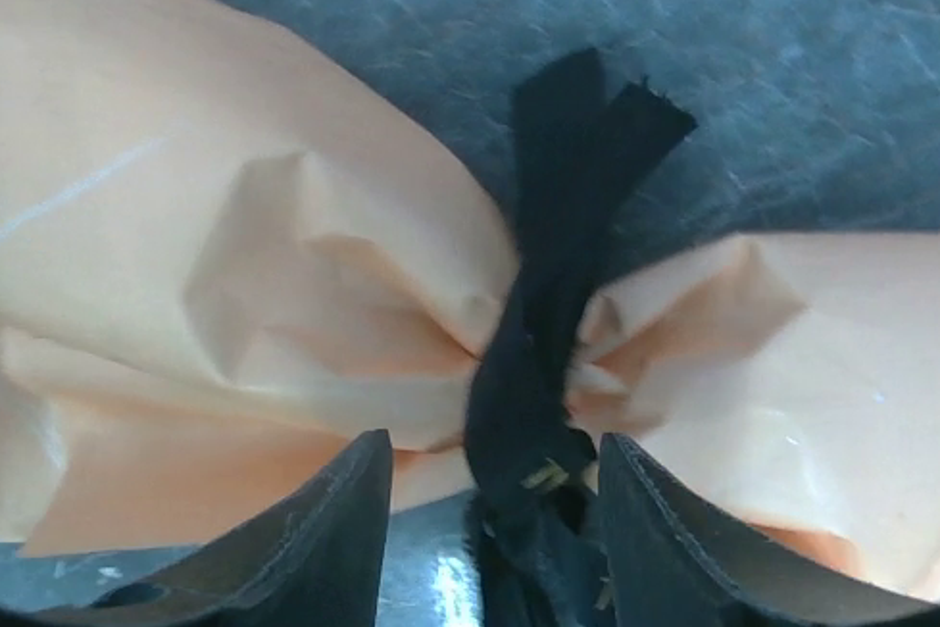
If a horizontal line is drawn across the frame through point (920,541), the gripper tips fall above it.
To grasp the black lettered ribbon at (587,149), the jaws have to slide right.
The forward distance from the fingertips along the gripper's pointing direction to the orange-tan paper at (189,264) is 2.3 centimetres.
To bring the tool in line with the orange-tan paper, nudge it left.
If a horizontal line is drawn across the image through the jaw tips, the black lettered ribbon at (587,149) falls above it.
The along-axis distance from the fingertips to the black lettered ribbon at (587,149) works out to 7.5 centimetres.
